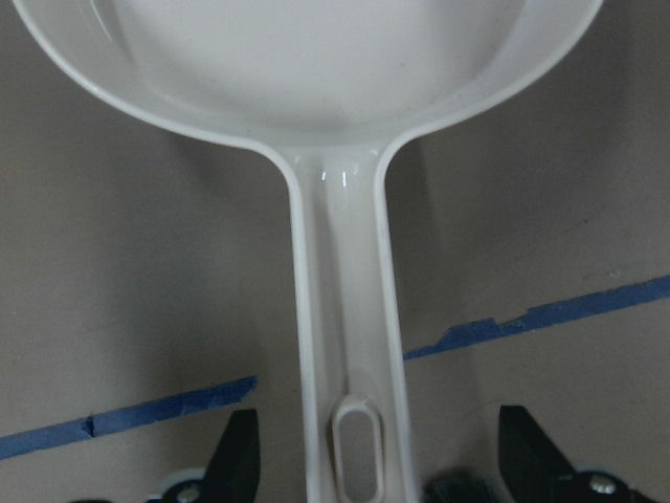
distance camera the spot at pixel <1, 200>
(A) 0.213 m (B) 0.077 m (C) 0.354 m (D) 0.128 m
(A)
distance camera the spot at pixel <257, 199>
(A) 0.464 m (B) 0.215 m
(B)
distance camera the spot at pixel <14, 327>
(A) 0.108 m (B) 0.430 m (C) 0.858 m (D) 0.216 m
(D)
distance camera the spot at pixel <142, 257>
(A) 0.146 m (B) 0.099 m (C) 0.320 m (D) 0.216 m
(D)
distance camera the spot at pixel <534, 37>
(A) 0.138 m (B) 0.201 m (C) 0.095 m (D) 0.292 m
(B)
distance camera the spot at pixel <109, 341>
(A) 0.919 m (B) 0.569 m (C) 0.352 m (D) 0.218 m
(D)
